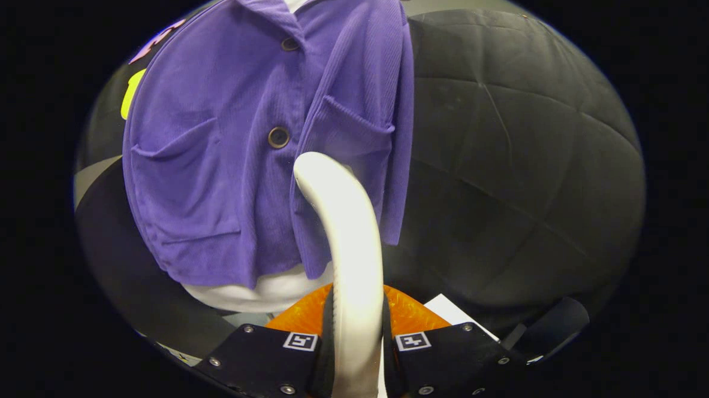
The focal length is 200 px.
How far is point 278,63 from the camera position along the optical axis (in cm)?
10.8

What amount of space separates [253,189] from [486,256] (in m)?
0.568

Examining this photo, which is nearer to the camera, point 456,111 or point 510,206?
point 510,206

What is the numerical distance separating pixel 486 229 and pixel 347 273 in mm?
483

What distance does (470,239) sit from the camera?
47.6cm

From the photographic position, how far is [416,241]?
0.647 m

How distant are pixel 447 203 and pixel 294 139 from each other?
20.43 inches

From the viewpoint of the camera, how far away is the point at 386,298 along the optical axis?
0.351 feet

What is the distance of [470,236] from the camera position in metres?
0.475

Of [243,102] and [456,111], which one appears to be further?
[456,111]

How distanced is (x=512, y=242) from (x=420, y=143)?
44.4cm

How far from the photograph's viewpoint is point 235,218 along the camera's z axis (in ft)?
0.454

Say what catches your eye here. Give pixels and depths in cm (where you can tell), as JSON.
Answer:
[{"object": "white steamer handle", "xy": [352, 260]}, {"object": "black cloth wall", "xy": [519, 158], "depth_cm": 33.2}, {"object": "white mannequin torso", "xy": [262, 292], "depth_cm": 16.7}, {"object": "purple corduroy shirt", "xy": [255, 140], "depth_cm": 12.4}]

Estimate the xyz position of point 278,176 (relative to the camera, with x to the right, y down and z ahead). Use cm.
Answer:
(-5.8, -2.0, 14.3)

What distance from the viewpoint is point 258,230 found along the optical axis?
14.8 centimetres

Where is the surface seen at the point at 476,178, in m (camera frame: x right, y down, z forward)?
(0.324, -0.065, 0.447)

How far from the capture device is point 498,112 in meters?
0.352

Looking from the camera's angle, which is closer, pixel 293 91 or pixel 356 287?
pixel 356 287
